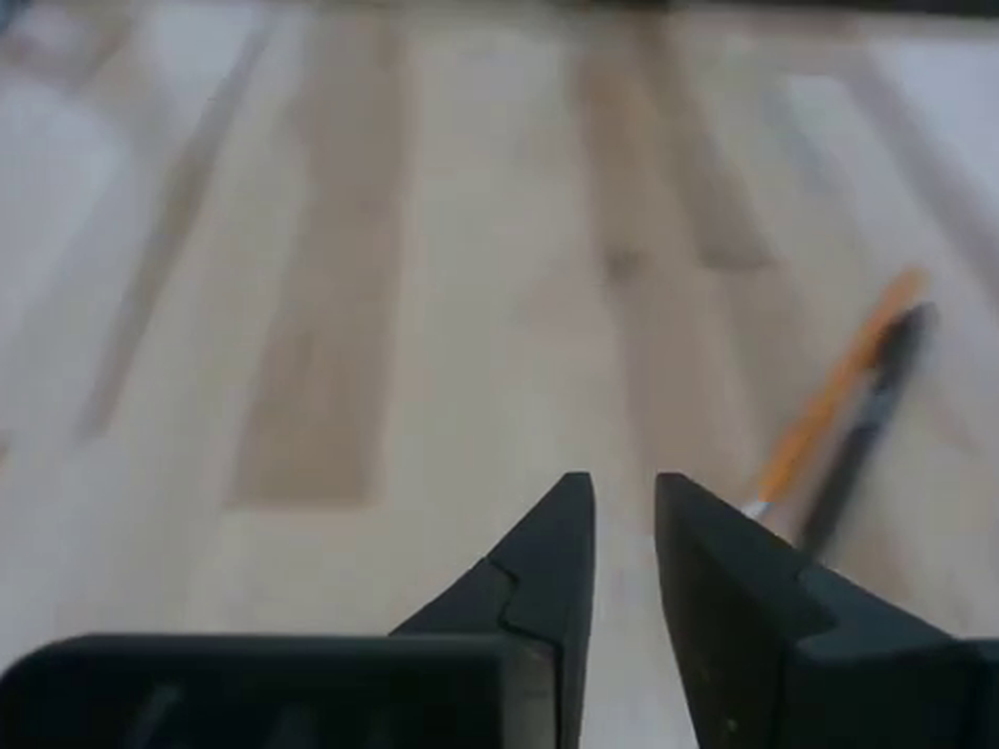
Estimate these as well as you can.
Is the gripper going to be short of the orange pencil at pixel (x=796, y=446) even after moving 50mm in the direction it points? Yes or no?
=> Yes.
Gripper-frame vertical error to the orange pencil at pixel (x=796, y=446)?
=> 51mm down.
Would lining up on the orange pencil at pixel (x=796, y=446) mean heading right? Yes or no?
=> Yes.
